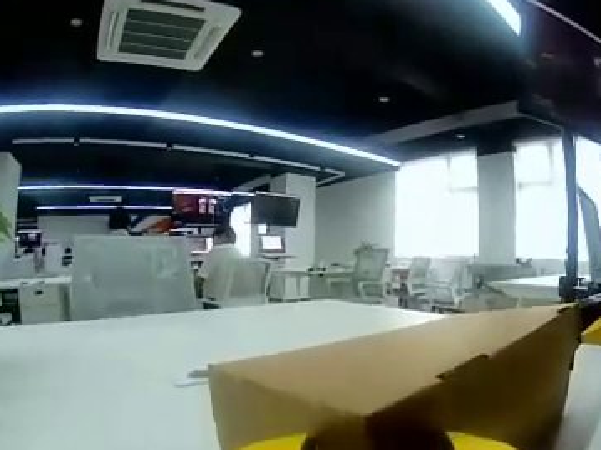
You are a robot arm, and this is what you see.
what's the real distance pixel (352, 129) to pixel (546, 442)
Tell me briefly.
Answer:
Looks like 4.79 meters.
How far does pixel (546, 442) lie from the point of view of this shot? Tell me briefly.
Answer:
Pixel (546, 442) sits about 0.21 meters away.
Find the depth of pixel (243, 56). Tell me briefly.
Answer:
2.90 meters from the camera.
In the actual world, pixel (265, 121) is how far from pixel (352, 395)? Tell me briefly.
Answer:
Around 4.51 meters, point to point.
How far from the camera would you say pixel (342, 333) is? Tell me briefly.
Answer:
I'd say 0.72 meters.
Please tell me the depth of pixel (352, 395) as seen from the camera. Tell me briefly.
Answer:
I'd say 0.11 meters.
